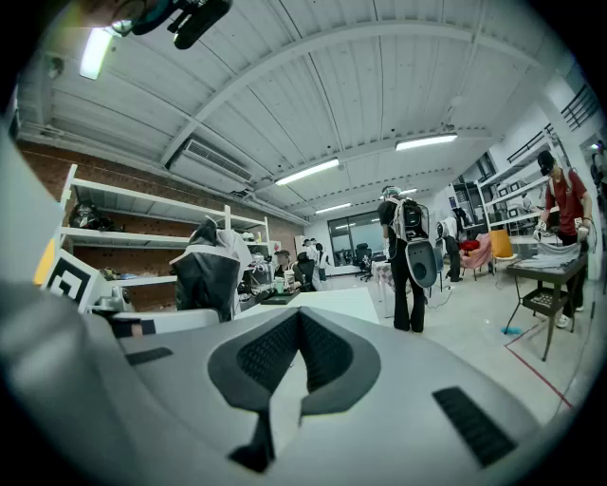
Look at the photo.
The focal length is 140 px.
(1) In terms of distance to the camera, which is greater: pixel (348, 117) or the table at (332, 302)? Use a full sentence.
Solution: Depth comparison of pixel (348, 117) and the table at (332, 302): the farther is pixel (348, 117).
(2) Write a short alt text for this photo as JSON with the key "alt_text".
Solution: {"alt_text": "Fisheye view over a gripper of a bright workshop with shelves, tables and several people working"}
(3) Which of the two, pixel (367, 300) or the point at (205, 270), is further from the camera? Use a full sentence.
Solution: Between pixel (367, 300) and the point at (205, 270), the one lying at greater depth is pixel (367, 300).
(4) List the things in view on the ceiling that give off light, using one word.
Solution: Lights
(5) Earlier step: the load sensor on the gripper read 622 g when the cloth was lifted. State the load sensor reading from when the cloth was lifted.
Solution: 622 g
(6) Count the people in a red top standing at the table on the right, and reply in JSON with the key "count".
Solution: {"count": 1}
